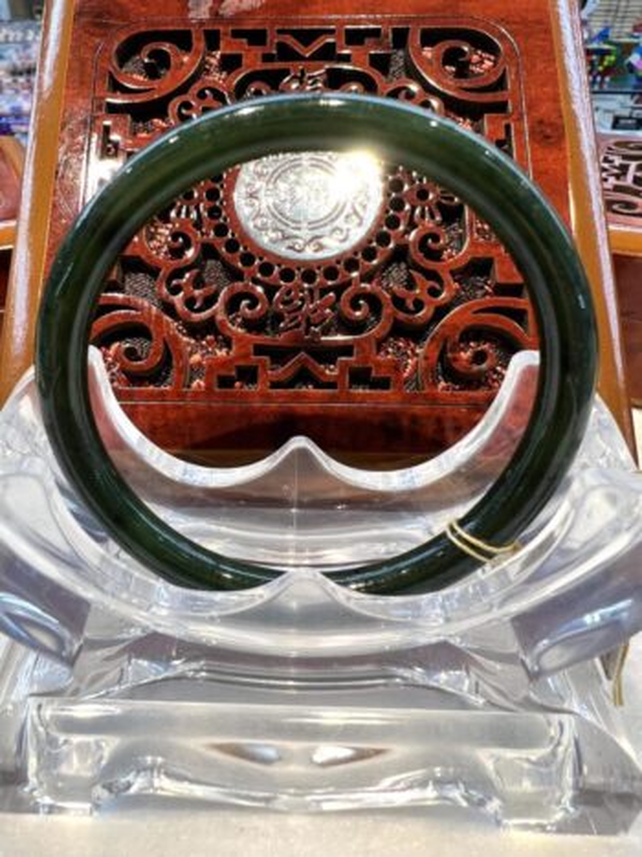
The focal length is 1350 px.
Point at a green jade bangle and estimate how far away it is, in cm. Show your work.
Position in the image: (323, 133)
Opposite edges: (43, 331), (593, 314)
Size in the image = √((593 − 43)² + (331 − 314)²) = 550 px
True size ≈ 7.3 cm
Distance = focal length × true size ÷ size in the image = 1350 × 7.3 ÷ 550 = 17.9 cm
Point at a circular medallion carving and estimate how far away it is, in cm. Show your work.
Position in the image: (309, 202)
Opposite edges: (235, 208), (382, 195)
Size in the image = √((382 − 235)² + (208 − 195)²) = 148 px
True size ≈ 2.7 cm
Distance = focal length × true size ÷ size in the image = 1350 × 2.7 ÷ 148 = 24.6 cm
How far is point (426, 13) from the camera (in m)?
0.253
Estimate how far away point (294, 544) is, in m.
0.222
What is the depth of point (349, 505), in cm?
22.7
